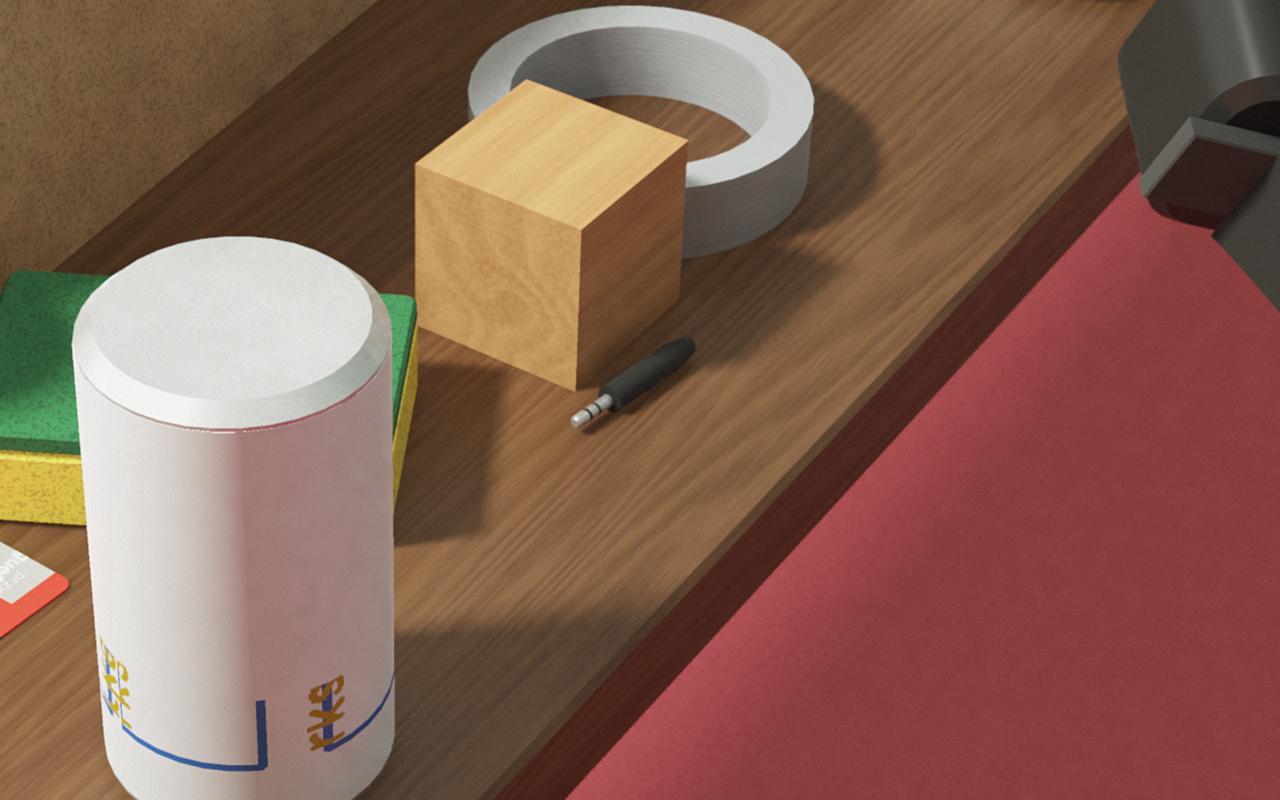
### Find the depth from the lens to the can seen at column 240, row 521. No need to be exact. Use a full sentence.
The can seen at column 240, row 521 is at a depth of 66 cm.

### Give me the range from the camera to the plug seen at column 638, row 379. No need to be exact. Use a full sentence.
The plug seen at column 638, row 379 appears at a camera distance of 85 cm.

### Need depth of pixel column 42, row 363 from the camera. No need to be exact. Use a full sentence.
By my estimate, pixel column 42, row 363 is 81 cm from the camera.

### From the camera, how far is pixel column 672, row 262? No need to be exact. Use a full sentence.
The camera is separated from pixel column 672, row 262 by 88 cm.

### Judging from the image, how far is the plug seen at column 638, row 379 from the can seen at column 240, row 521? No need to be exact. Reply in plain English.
Straight-line distance, the plug seen at column 638, row 379 to the can seen at column 240, row 521: 21 cm.

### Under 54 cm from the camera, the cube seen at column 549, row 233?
no

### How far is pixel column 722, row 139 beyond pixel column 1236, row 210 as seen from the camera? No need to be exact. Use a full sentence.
Pixel column 722, row 139 is farther from the camera than pixel column 1236, row 210 by 25 cm.

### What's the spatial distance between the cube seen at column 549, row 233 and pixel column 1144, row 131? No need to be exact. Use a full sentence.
The vector from the cube seen at column 549, row 233 to pixel column 1144, row 131 has a length of 17 cm.

